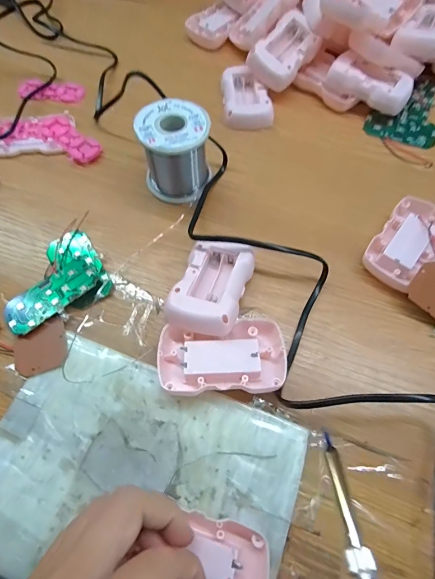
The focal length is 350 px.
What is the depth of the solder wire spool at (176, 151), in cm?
31.4
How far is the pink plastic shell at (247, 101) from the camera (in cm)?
38.0
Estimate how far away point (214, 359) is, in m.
0.24
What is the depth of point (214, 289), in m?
0.26
